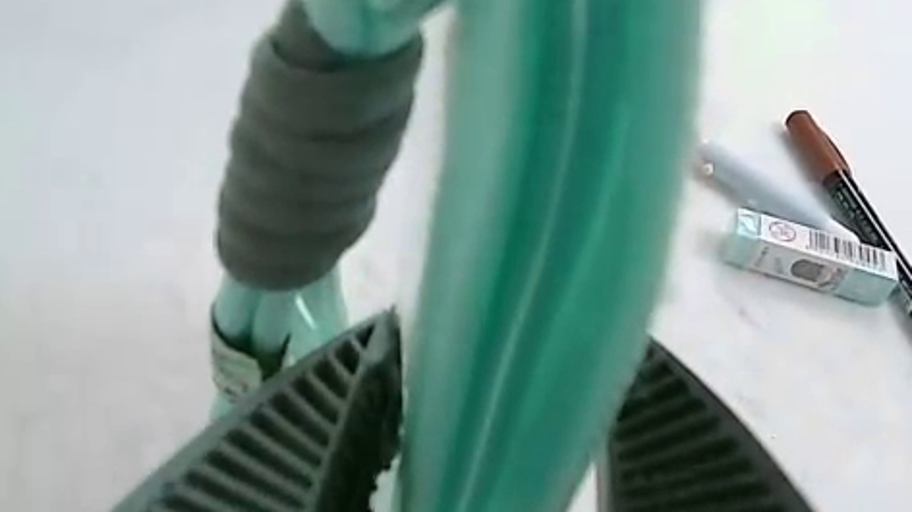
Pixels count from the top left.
Prompt: Is the small box more than 1 cm in width? Write 1 for yes and 0 for no.
Response: 1

Prompt: Quick check: how far is the brown pen seen at column 827, row 167 from the small box seen at column 827, row 263 in centimeters?
Response: They're about 6.5 cm apart.

Prompt: What's the overall length of the small box in centimeters?
Response: Probably 6.1 cm.

